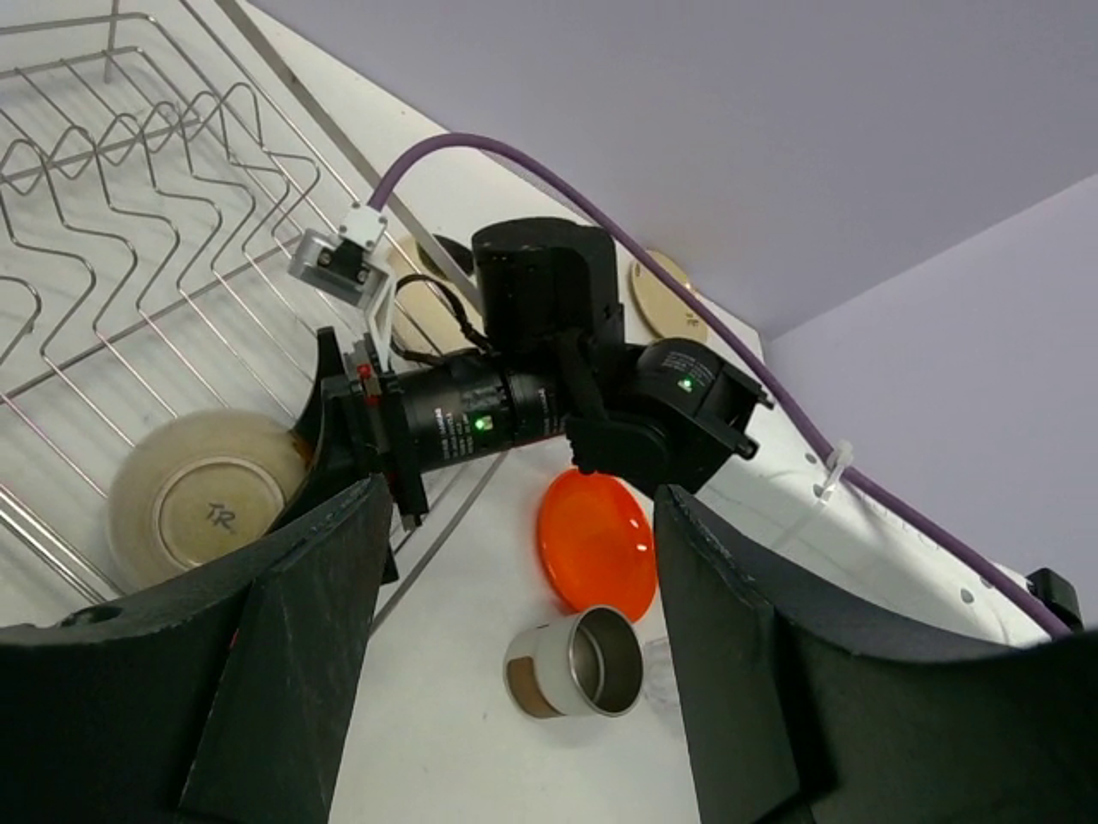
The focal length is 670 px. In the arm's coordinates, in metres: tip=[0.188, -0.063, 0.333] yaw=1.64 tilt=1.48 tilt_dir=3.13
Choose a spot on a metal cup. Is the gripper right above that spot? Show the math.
Metal cup: at (573, 678)
Spot straight below the gripper: (124, 687)
Offset right in the picture: about 0.251 m
Offset up in the picture: about 0.031 m
Picture right, in the arm's axes = (cos(yaw), sin(yaw)) = (cos(1.64), sin(1.64)) = (-0.069, 0.998)
Picture up, in the arm's axes = (-sin(yaw), cos(yaw)) = (-0.998, -0.069)
Move = offset right * picture right + offset up * picture up = 0.251 * (-0.069, 0.998) + 0.031 * (-0.998, -0.069) = (-0.048, 0.248) m
Goal = tip + move = (0.188, -0.063) + (-0.048, 0.248) = (0.140, 0.185) m
Distance to move = sqrt((-0.048)^2 + 0.248^2) = 0.253 m
Lined up (within 0.02 m)? 0.253 >= 0.02, so no
